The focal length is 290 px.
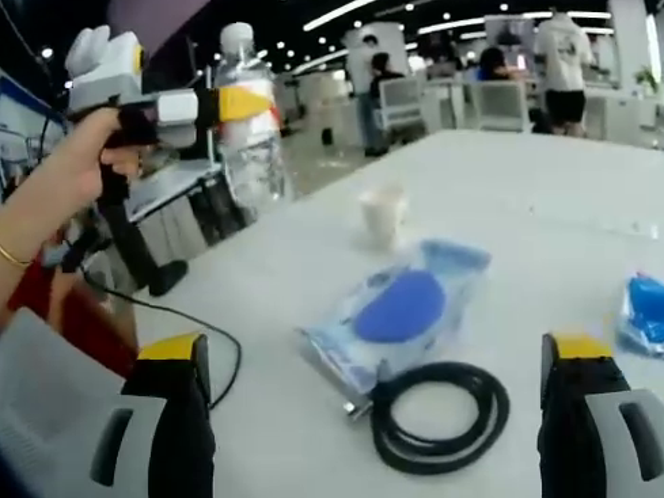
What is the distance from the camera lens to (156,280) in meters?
0.485

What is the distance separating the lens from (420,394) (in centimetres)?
21.9

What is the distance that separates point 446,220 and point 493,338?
0.830 ft

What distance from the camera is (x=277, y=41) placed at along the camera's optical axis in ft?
14.488

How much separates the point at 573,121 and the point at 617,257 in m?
2.372

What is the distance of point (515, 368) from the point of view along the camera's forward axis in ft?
0.663

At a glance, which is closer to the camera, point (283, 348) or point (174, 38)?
point (283, 348)

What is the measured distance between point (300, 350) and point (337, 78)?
530.3cm

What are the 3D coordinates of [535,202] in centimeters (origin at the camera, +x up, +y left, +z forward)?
(7.3, -35.5, 41.0)

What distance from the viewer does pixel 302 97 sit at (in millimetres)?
4797

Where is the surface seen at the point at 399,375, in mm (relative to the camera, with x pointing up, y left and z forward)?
(-113, -56, 232)

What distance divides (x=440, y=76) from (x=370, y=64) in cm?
89.0

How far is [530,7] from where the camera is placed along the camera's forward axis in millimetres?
2925

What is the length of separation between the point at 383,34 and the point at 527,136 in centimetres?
483.4

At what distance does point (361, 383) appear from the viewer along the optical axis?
0.235 metres

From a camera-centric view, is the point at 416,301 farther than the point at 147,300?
No

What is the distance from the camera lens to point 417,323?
27.4 centimetres

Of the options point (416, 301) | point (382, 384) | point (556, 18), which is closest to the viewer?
point (382, 384)

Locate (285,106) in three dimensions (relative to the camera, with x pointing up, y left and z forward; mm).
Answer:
(2610, 930, 4864)

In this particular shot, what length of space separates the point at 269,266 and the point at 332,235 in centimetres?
12.3

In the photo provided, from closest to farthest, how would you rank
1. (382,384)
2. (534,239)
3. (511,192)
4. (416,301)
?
(382,384) → (416,301) → (534,239) → (511,192)

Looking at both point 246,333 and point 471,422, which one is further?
point 246,333

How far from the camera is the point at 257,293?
1.349 feet
